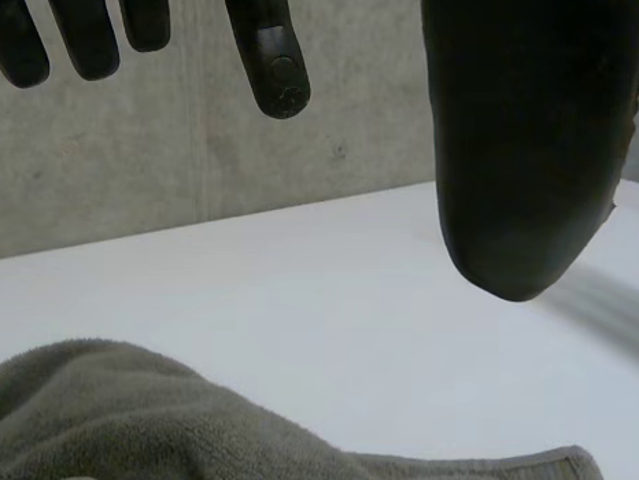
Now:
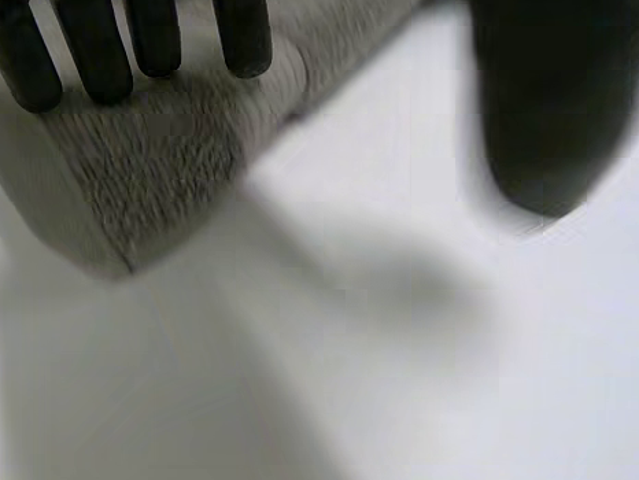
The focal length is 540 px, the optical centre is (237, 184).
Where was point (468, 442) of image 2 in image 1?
out of view
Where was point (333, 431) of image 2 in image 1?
out of view
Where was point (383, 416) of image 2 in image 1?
out of view
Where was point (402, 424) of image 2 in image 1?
out of view
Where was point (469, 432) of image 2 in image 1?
out of view
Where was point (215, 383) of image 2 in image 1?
out of view
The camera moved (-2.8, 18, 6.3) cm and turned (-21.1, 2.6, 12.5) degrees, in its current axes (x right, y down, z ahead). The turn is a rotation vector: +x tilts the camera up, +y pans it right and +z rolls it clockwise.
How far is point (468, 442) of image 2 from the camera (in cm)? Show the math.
Same point in image 1: out of view, so can't triangulate
Depth ≈ 19.1 cm
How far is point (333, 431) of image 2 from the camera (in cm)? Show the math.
Same point in image 1: out of view, so can't triangulate
Depth ≈ 19.8 cm
